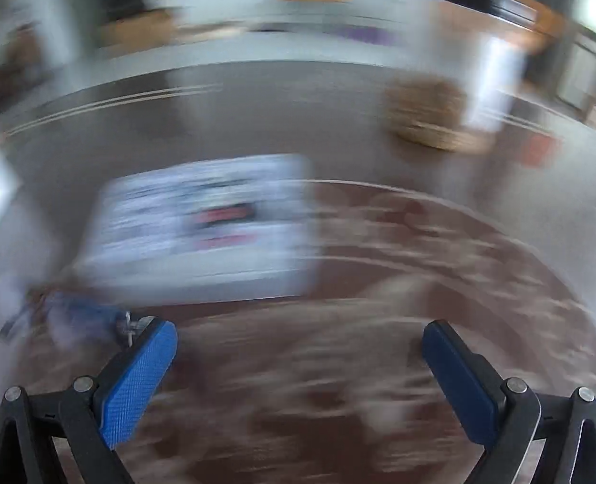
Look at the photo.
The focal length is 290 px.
**Question:** In this photo, does the patterned table at (388, 387) lie less than 260 mm from the point the shot was taken from? Yes or no?
**Answer:** yes

**Question:** In this photo, does the spot at (138, 155) lie less than 300 mm from the point the shot was taken from? Yes or no?
**Answer:** yes

**Question:** In this photo, does the spot at (236, 133) lie less than 100 mm from the point the shot was taken from? Yes or no?
**Answer:** no

**Question:** In this photo, does the spot at (127, 412) lie less than 100 mm from the point the shot was taken from? Yes or no?
**Answer:** yes

